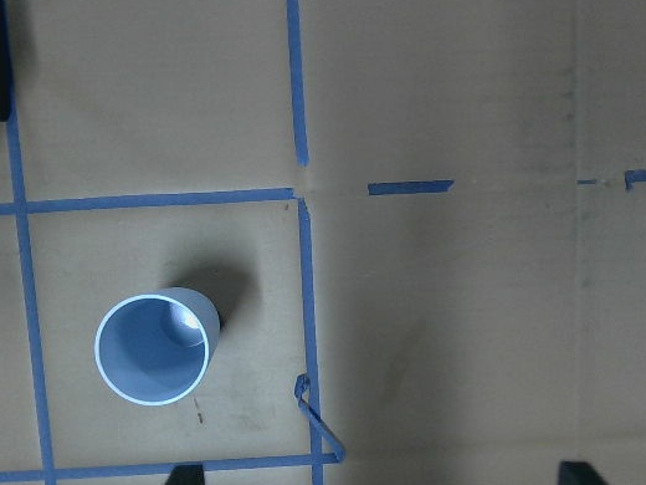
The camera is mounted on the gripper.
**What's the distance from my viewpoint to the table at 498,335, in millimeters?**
~501 millimetres

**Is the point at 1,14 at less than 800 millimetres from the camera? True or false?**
True

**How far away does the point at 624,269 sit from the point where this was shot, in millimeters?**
~494 millimetres

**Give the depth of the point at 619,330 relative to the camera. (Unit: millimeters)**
~499 millimetres

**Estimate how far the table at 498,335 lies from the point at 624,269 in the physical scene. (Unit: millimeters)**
~124 millimetres

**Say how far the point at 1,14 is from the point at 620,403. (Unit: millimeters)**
~625 millimetres

